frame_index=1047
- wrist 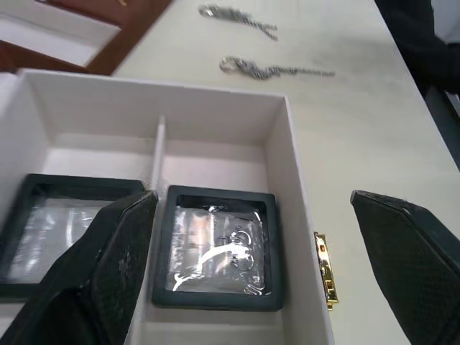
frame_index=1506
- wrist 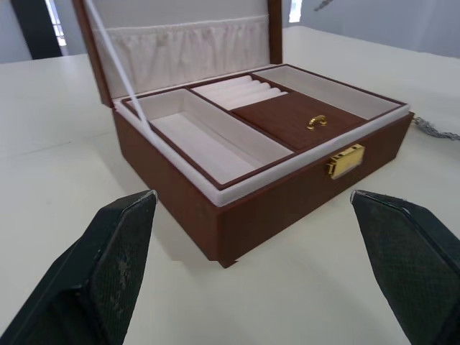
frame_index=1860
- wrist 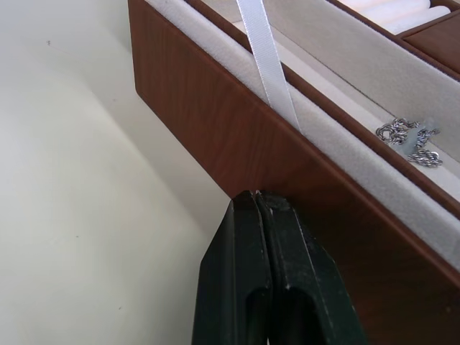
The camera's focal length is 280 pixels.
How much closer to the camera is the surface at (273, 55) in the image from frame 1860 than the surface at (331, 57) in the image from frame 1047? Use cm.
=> 24.5 cm
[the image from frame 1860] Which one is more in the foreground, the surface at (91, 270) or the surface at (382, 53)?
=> the surface at (91, 270)
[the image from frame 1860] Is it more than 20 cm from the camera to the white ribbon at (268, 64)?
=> no
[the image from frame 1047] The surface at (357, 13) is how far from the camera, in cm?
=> 38.9 cm
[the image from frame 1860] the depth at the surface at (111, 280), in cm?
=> 9.2 cm
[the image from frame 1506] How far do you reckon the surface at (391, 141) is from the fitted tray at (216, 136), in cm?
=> 16.1 cm
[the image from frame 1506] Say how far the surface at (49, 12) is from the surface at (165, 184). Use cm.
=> 73.7 cm
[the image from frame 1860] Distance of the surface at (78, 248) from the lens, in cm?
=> 9.6 cm
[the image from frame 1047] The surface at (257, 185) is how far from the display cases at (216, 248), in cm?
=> 5.7 cm
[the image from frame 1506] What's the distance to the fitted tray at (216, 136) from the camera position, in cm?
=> 25.4 cm
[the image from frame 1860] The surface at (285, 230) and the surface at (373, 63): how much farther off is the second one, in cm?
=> 4.8 cm
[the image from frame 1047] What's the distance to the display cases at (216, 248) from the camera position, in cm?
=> 17.2 cm
